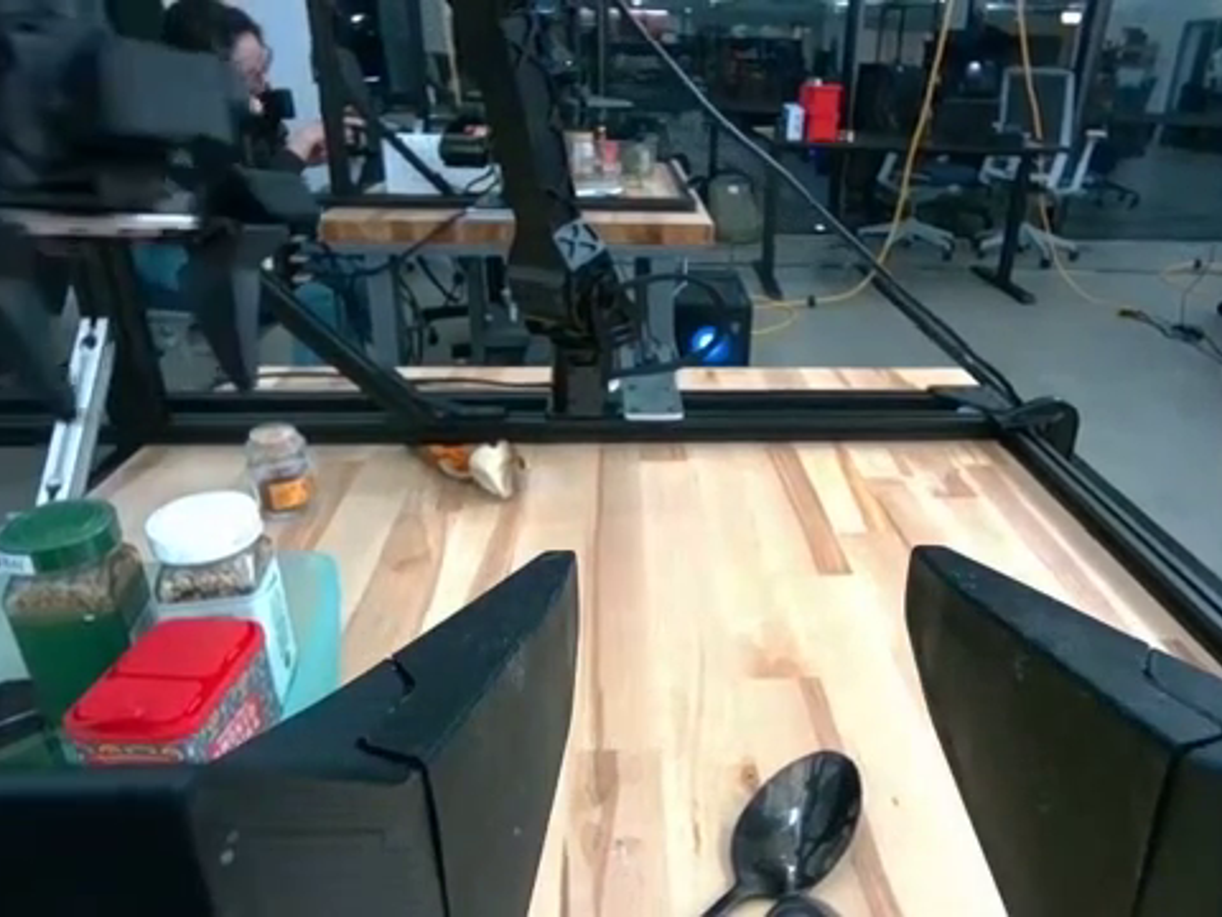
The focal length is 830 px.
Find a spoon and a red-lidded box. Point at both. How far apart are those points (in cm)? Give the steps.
Spoon: at (798, 824), depth ≈ 34.5 cm
Red-lidded box: at (182, 701), depth ≈ 30.4 cm
Offset in the image plane ≈ 24.2 cm
Depth offset = 34.5 - 30.4 = 4.1 cm
Total distance = √(offset in the image plane² + depth offset²) = √(24.2² + 4.1²) = 24.5 cm
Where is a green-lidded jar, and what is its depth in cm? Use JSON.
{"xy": [80, 589], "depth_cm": 35.0}
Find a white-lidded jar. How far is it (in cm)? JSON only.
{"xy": [204, 531], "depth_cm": 36.1}
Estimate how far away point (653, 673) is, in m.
0.454
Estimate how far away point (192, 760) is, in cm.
30.0
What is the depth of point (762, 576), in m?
0.541
